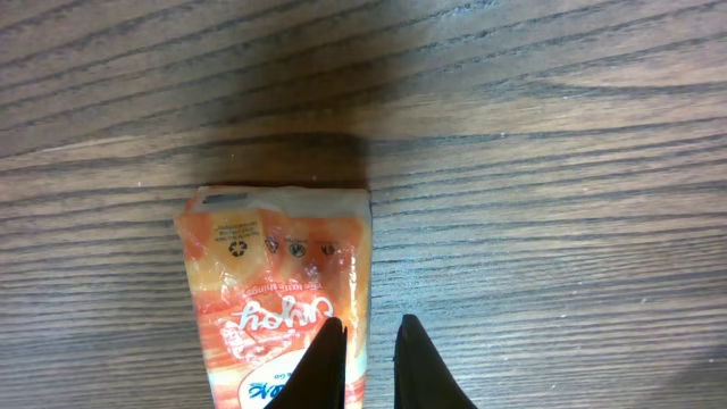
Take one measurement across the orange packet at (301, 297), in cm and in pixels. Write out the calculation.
Real size ≈ 5.1 cm
Edge pixels: (192, 297), (368, 297)
Apparent size = 368 - 192 = 176 px
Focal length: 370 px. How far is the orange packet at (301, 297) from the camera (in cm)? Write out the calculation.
Depth = focal length · real size / apparent size = 370 · 5.1 / 176 = 10.7 cm
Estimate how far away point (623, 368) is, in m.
0.15
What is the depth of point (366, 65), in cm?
10.2
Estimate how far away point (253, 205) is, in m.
0.10
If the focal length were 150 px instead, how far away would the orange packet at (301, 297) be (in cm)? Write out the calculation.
Depth = focal length · real size / apparent size = 150 · 5.1 / 176 = 4.3 cm
